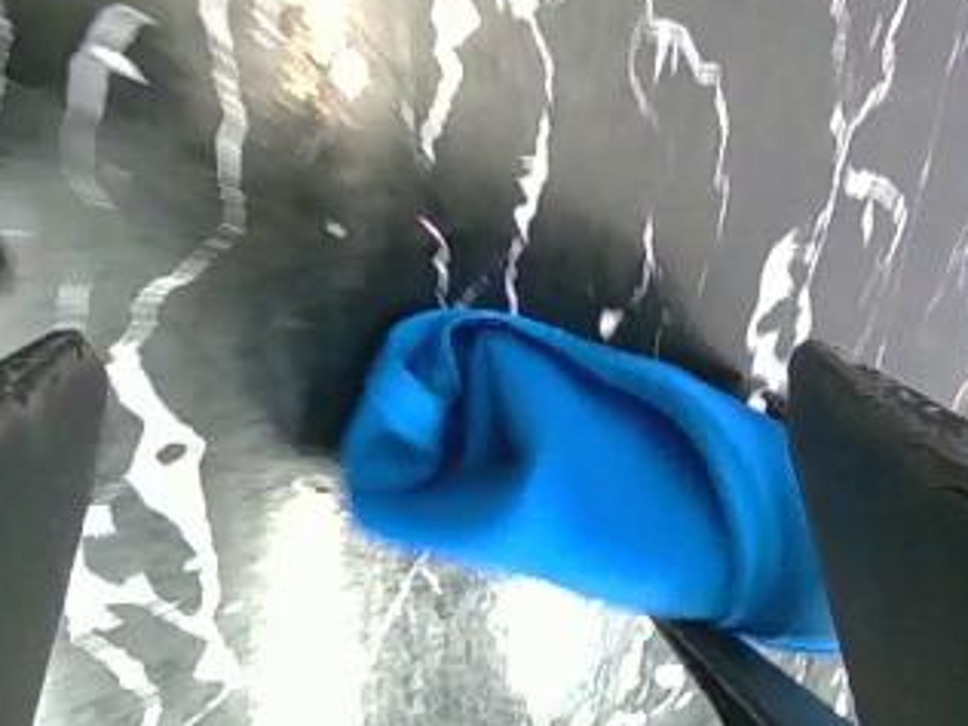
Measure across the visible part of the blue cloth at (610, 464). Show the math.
Physical span ≈ 4.4 cm
Endpoints: (577, 588), (639, 361)
Span in pixels = √((639 - 577)² + (588 - 361)²) = 235 px
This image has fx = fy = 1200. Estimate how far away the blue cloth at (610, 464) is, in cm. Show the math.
Distance = focal length × physical span / span in pixels = 1200 × 4.4 / 235 = 22.5 cm
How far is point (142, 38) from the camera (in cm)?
16.0
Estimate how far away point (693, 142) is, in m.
0.243
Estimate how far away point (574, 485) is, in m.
0.213
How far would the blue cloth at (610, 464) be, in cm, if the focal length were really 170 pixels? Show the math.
Distance = focal length × physical span / span in pixels = 170 × 4.4 / 235 = 3.2 cm
